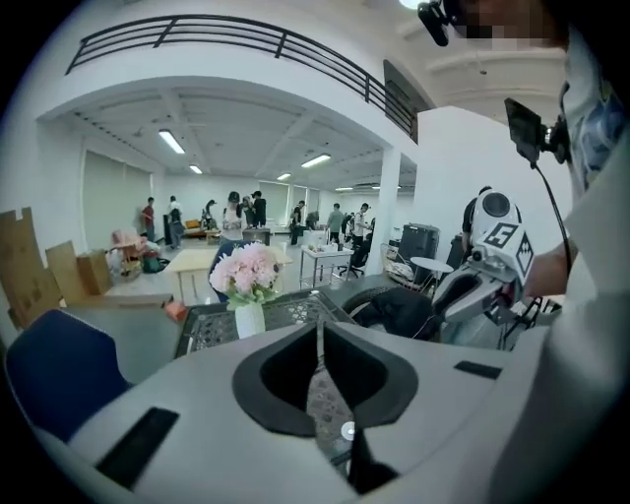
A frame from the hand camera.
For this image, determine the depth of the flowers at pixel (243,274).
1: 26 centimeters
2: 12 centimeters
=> 1: 26 centimeters
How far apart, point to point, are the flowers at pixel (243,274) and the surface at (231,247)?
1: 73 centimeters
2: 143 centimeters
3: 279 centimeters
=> 1: 73 centimeters
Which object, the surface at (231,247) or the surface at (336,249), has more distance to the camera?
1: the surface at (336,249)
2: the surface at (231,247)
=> 1: the surface at (336,249)
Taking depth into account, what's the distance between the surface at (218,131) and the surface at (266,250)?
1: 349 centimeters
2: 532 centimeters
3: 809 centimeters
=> 1: 349 centimeters
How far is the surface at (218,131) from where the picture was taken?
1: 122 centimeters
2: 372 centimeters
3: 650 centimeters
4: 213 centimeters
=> 4: 213 centimeters
